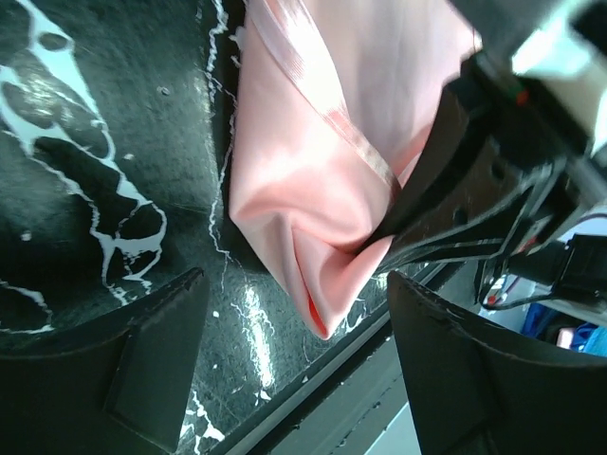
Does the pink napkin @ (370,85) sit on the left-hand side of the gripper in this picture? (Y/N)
N
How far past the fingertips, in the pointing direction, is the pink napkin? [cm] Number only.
11.3
